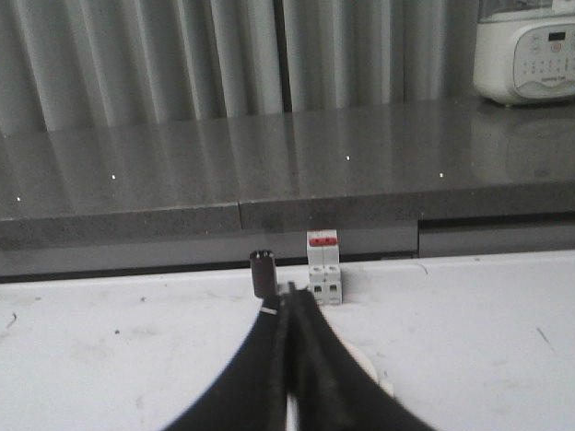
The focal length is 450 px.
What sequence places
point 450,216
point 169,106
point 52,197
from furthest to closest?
point 169,106
point 52,197
point 450,216

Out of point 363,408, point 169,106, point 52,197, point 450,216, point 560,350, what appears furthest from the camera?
point 169,106

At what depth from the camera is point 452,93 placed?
3.771 feet

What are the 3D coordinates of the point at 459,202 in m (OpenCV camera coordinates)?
(0.209, -0.016, 0.557)

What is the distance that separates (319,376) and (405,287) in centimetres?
48.8

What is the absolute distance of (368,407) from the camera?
0.07 meters

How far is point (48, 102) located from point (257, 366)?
130.3 centimetres

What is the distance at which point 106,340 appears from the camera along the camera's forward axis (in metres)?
0.50

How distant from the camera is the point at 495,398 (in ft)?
1.25

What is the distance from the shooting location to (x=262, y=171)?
0.69 metres

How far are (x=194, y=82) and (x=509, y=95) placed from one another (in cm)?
71.7

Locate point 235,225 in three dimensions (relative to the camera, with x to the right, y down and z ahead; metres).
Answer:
(-0.068, 0.013, 0.588)

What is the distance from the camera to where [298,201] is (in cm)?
57.2

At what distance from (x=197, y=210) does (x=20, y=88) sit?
3.054ft

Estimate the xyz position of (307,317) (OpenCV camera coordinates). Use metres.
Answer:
(0.004, 0.022, 0.097)

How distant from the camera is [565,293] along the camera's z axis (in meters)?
0.50

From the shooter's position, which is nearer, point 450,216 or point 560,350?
point 560,350

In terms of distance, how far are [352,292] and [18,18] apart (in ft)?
3.71

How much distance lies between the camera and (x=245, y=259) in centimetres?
62.5

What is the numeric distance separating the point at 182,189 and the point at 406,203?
31.2cm

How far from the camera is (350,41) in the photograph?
109.9 centimetres

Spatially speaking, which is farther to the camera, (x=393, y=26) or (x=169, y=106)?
(x=169, y=106)

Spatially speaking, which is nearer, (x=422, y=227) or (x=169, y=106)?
(x=422, y=227)
